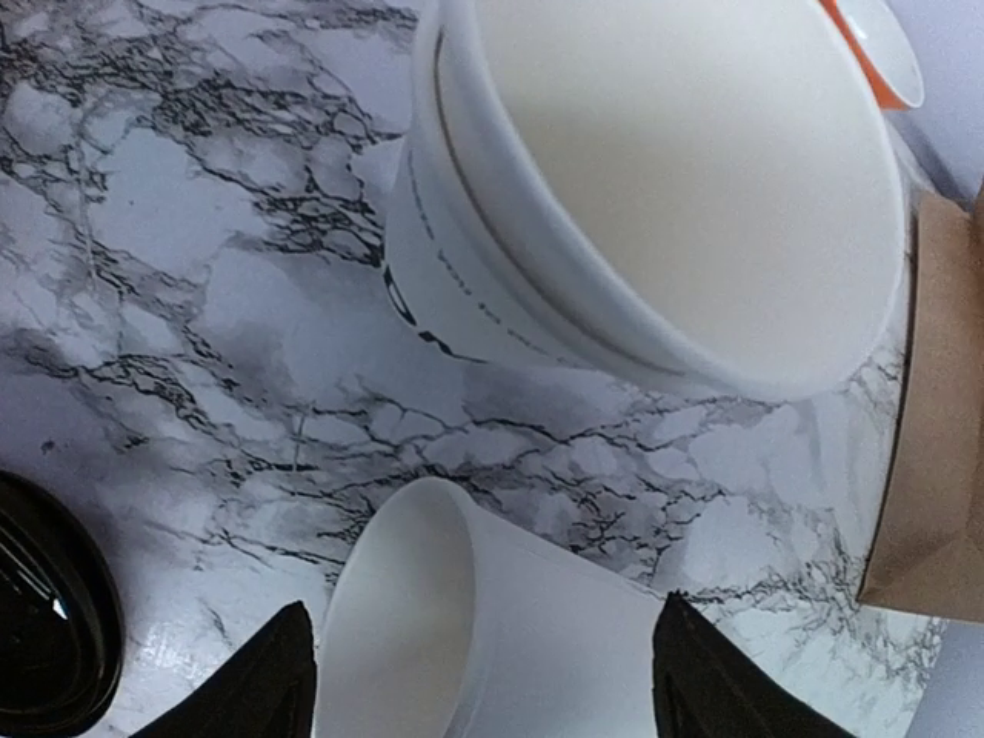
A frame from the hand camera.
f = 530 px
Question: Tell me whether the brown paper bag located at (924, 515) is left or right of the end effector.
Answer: Easy: right.

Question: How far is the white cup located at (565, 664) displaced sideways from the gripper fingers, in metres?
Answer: 0.017 m right, roughly.

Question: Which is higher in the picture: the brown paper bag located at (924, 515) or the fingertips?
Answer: In the picture, the brown paper bag located at (924, 515) appears higher than the fingertips.

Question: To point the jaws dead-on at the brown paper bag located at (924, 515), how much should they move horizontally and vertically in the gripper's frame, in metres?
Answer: Move 0.277 m right and 0.102 m down.

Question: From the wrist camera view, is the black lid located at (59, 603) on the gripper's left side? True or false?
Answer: true

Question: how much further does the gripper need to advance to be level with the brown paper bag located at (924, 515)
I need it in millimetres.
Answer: About 111 mm.

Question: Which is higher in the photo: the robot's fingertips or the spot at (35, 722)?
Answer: The robot's fingertips are higher in the photo.

